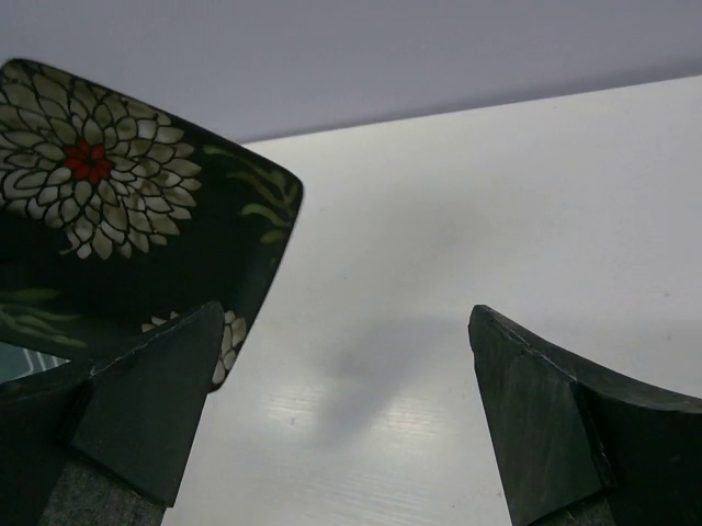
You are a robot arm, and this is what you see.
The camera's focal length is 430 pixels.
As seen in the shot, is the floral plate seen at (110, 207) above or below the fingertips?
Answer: above
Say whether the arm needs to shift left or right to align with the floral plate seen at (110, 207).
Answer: left
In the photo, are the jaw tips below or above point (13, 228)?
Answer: below
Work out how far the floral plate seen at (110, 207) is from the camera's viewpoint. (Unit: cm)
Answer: 29.1 centimetres
